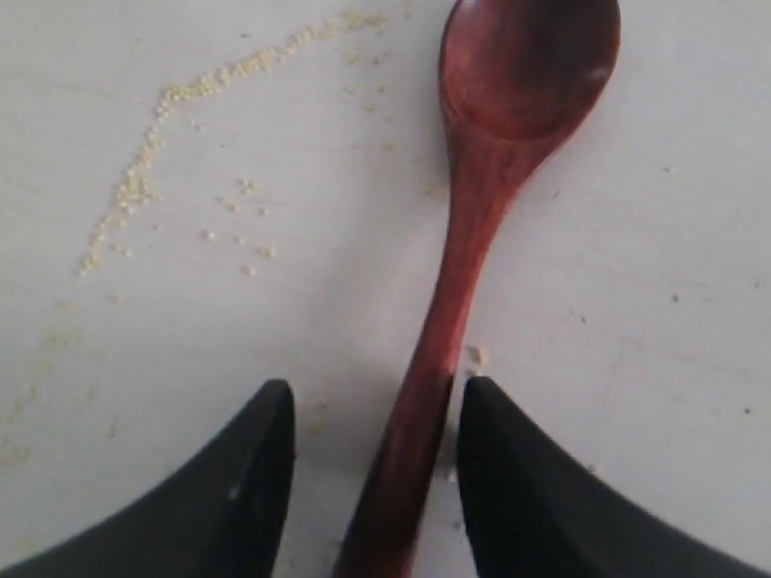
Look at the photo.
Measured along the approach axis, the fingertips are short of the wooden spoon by 0.053 meters.
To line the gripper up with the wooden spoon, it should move 0.036 meters to the right and 0.066 meters up.
